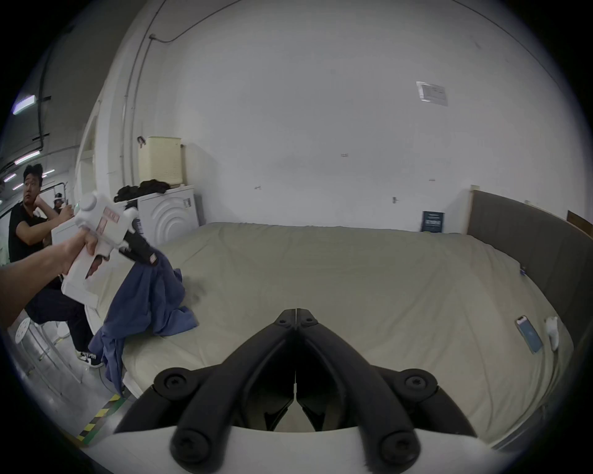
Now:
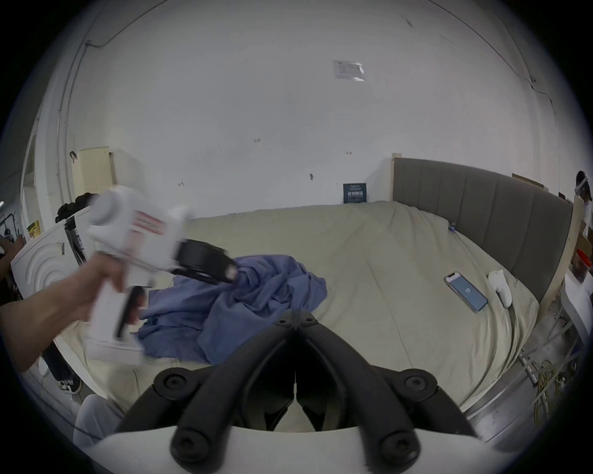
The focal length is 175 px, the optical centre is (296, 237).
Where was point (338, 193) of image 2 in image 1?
[417, 219]
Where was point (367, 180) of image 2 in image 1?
[445, 209]
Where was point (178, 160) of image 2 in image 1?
[257, 163]
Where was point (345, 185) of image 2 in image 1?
[424, 213]
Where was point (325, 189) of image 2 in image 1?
[405, 214]
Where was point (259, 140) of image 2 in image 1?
[345, 155]
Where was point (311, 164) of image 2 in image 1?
[395, 187]
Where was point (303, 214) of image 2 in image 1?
[388, 239]
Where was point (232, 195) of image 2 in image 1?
[311, 207]
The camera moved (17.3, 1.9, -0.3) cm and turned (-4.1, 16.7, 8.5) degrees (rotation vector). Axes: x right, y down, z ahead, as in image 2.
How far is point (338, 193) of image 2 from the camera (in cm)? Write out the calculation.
Match in image 1: (417, 219)
Lens distortion: too large to triangulate
Depth by eye ≈ 118.9 cm
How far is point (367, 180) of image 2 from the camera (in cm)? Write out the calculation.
Match in image 1: (445, 209)
Lens distortion: too large to triangulate
Depth by eye ≈ 115.2 cm
